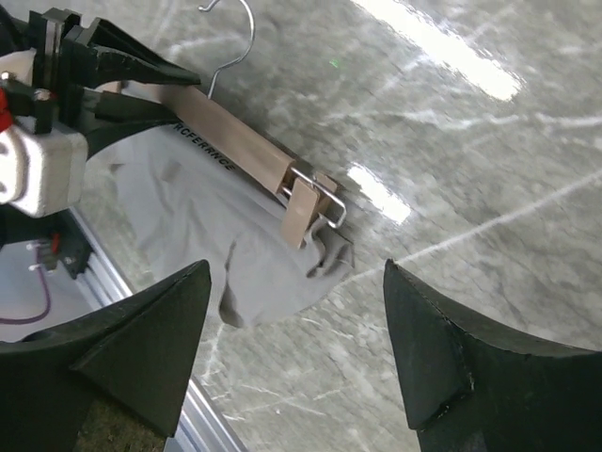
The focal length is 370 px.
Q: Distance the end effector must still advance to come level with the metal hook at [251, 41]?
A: 21.4 cm
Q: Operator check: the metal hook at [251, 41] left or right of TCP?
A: Left
